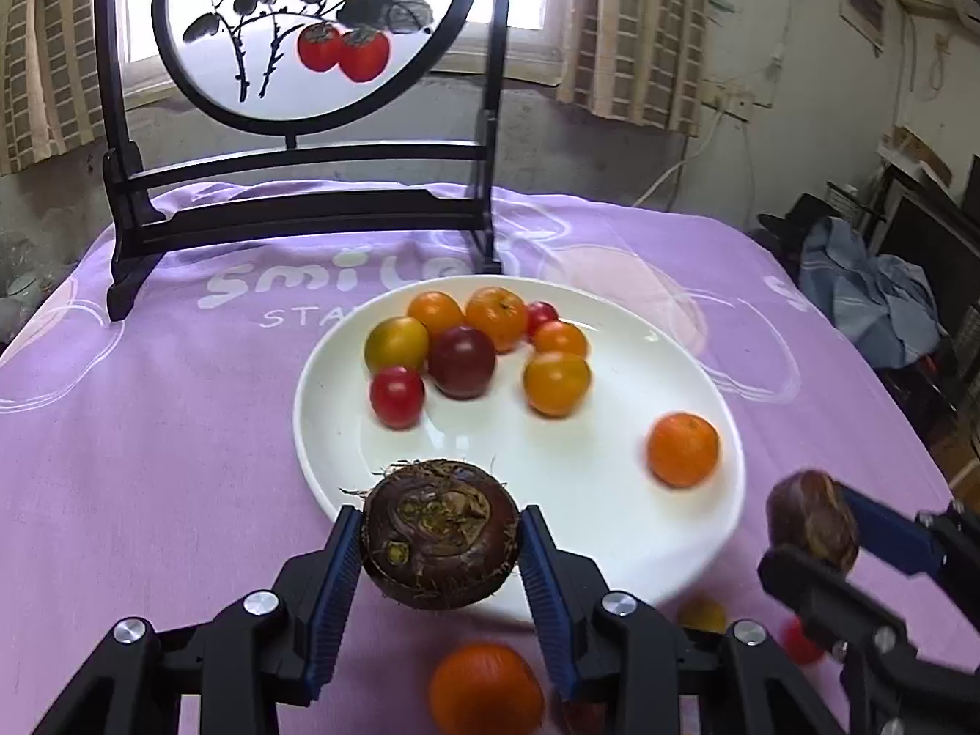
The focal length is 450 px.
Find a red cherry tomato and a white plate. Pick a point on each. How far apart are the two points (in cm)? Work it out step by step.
Red cherry tomato: pixel (398, 390), depth ≈ 23.6 cm
White plate: pixel (650, 538), depth ≈ 20.7 cm
Offset in the image plane ≈ 15.1 cm
Depth offset = 23.6 - 20.7 = 2.9 cm
Distance = sqrt(offset in the image plane^2 + depth offset^2) = sqrt(15.1^2 + 2.9^2) = 15.4 cm
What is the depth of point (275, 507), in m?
0.215
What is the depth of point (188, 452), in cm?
23.1
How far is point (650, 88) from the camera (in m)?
0.650
